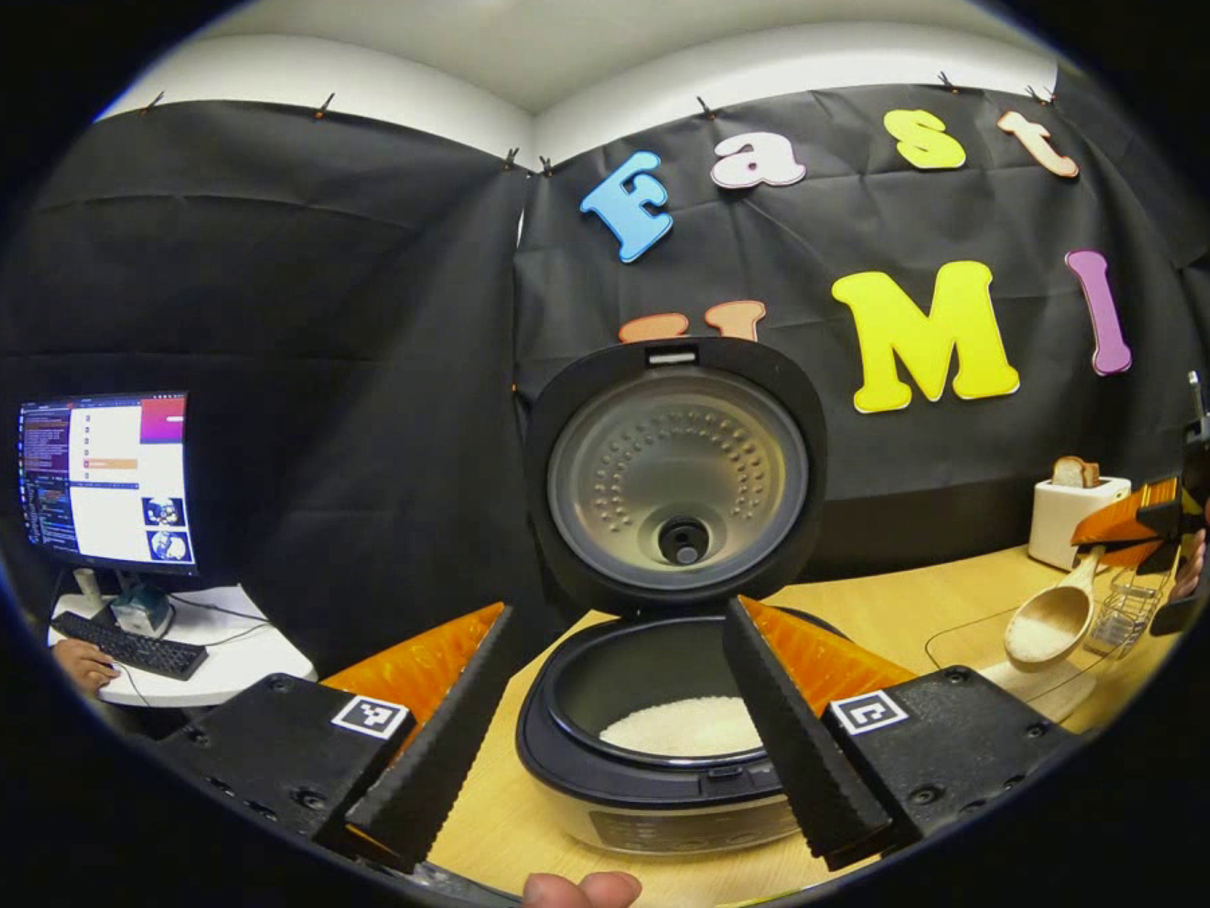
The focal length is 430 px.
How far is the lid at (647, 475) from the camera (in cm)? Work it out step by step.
Physical size ≈ 22.0 cm
Endpoints: (525, 482), (827, 466)
Size in pixels = √((827 − 525)² + (482 − 466)²) = 302 px
Depth = focal length × physical size ÷ size in pixels = 430 × 22.0 ÷ 302 = 31.3 cm
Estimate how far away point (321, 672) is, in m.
0.560
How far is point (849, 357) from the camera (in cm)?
68.1
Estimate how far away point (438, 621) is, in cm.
76.7
